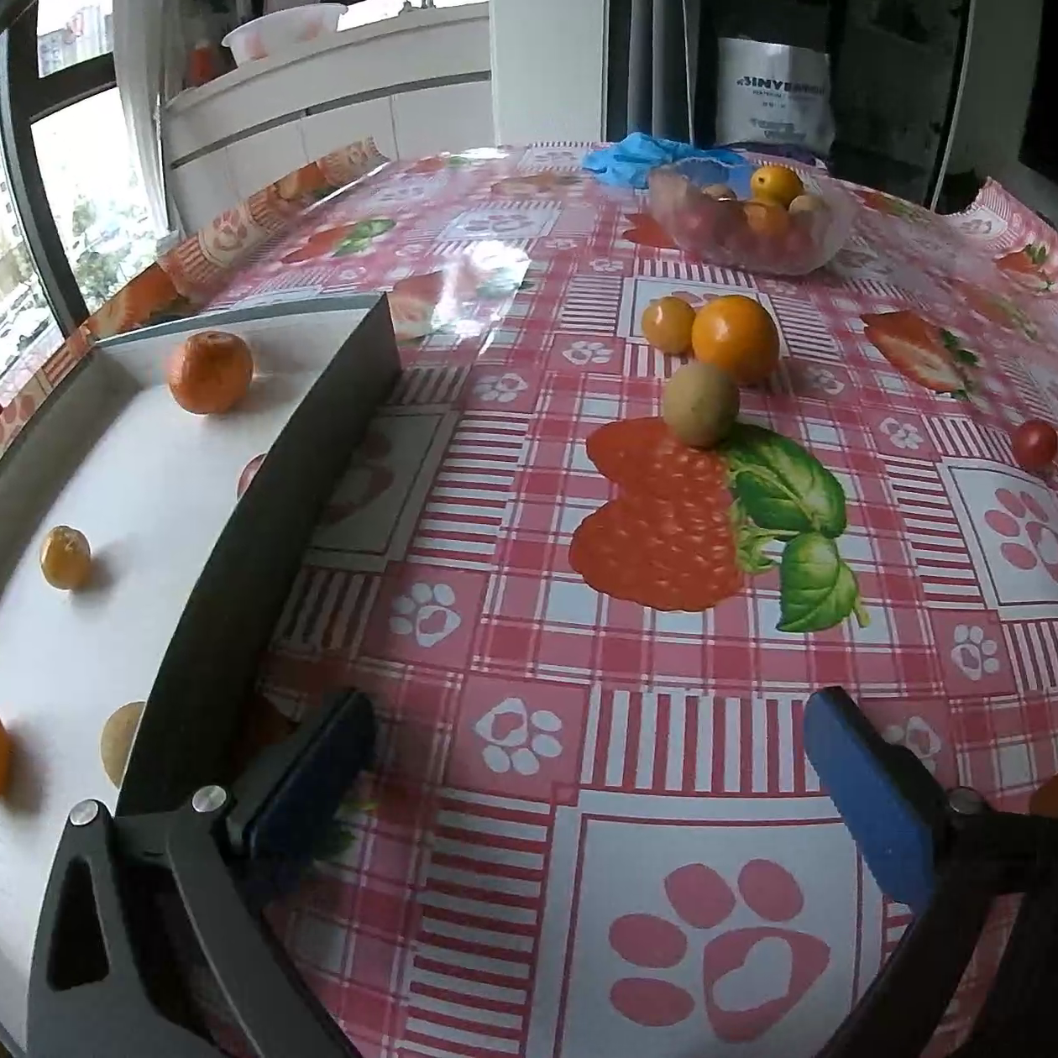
**Which way must the camera pan, left or right, for the pale fruit near (700, 400) to leave the frame without ever passing the middle?**
left

**Could the gripper sweep through the whole left half of the photo and hit the pale fruit near (700, 400)?**
no

